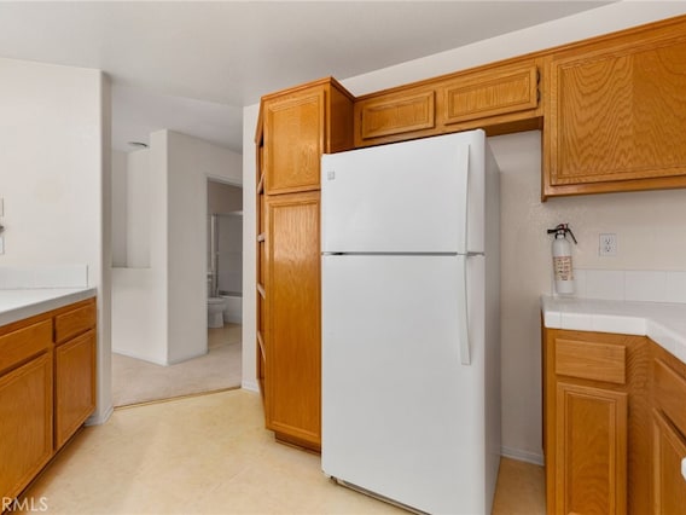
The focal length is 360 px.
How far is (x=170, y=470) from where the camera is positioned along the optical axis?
1906mm

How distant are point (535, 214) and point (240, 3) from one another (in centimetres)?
192

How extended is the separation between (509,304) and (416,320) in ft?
2.81

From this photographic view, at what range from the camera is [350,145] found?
7.42ft

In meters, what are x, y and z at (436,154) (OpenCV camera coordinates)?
(0.39, -0.43, 1.53)

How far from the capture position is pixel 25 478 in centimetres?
155

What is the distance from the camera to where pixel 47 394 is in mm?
1751

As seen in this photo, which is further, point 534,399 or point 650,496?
point 534,399

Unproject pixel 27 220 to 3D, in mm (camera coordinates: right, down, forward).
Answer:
(-2076, -241, 2282)

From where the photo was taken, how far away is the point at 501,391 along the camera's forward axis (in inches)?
84.6

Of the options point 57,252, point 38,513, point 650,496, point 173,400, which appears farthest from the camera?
point 173,400

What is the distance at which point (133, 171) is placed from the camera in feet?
13.9

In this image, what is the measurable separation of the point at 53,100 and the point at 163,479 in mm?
2452

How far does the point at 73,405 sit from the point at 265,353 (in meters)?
1.12

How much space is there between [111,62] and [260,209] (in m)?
1.36

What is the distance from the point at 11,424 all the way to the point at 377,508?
1.64 meters

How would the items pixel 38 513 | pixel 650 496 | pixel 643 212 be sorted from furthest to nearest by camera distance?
pixel 643 212 → pixel 38 513 → pixel 650 496

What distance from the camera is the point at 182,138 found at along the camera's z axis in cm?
389

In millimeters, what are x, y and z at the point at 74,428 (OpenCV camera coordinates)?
(-1548, 984, 2012)

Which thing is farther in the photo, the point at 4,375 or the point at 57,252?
the point at 57,252

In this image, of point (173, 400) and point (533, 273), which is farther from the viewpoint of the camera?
point (173, 400)

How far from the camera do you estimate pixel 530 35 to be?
6.79 feet

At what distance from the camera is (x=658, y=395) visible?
1.26 meters
